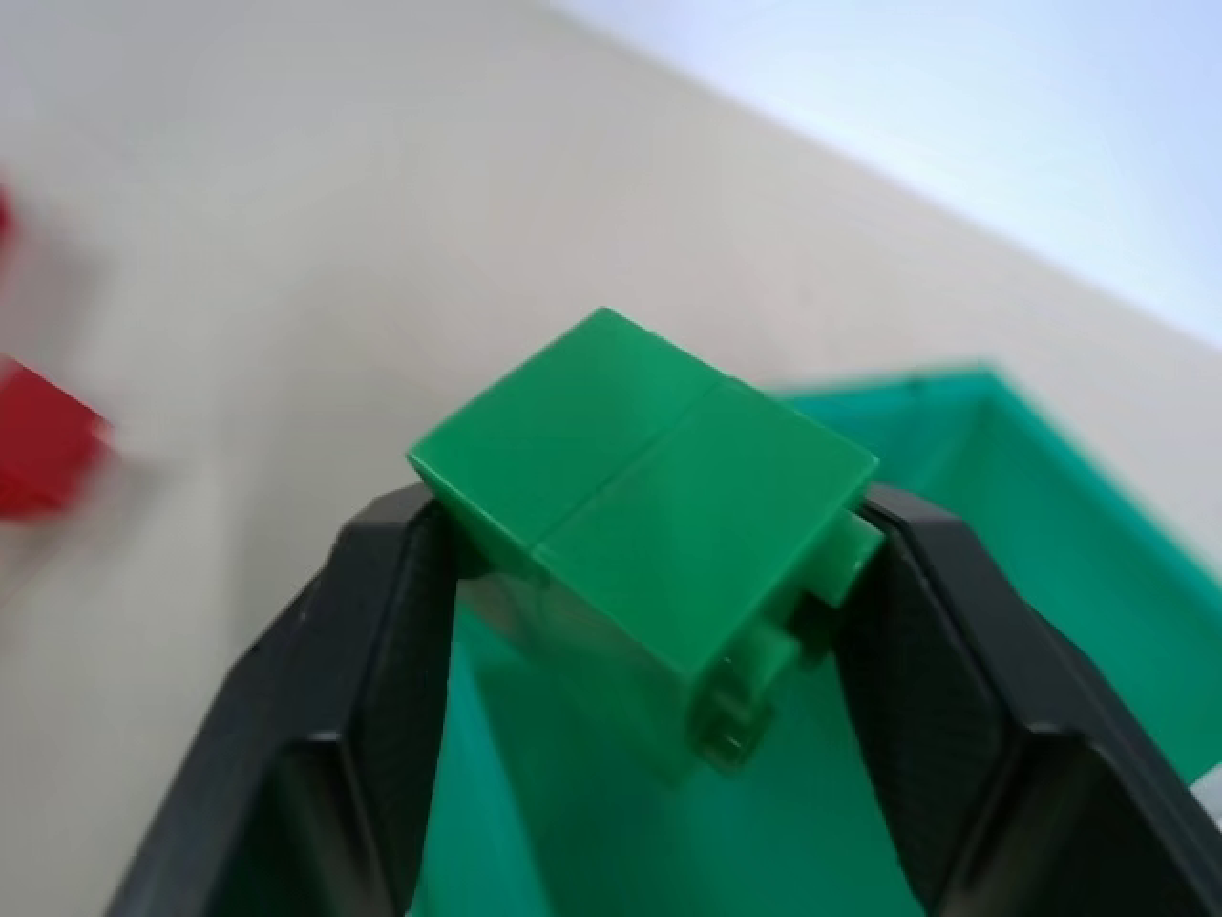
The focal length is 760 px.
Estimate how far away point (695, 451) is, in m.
0.08
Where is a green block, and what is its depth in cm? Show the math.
Pixel: (655, 511)
Opposite edges: (448, 420), (785, 626)
Span in pixels = √((785 − 448)² + (626 − 420)²) = 395 px
Real span ≈ 4.4 cm
Depth = focal length × real span ÷ span in pixels = 760 × 4.4 ÷ 395 = 8.5 cm
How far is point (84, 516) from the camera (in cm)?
19.9
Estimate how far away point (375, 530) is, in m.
0.08
